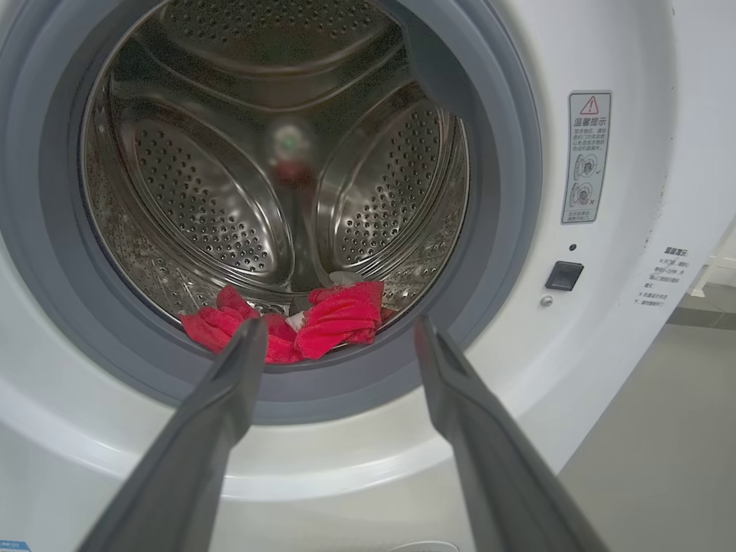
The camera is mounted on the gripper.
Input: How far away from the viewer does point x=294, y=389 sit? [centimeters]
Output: 31.7 centimeters.
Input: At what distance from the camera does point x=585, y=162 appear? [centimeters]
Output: 23.8 centimeters.
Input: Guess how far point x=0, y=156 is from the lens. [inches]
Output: 6.9 inches.
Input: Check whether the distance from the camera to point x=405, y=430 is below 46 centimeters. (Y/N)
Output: Y.
